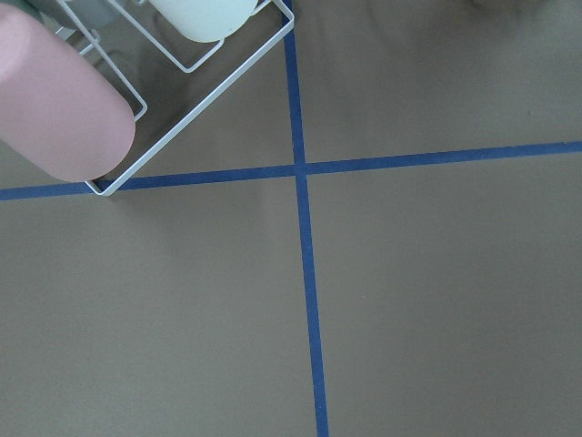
If you stretched a string from the spot at column 194, row 312 straight to the spot at column 490, row 131, how long would it be in centimeters? Roughly is fine.
~30 cm
Let me know the depth of the spot at column 23, row 120. (in centimeters) Roughly is fine.
~24 cm
Give me the range from the camera to the spot at column 502, row 176. (in centimeters) Roughly is fine.
~37 cm
please estimate depth for the spot at column 207, row 423
(in centimeters) Roughly is fine.
~36 cm
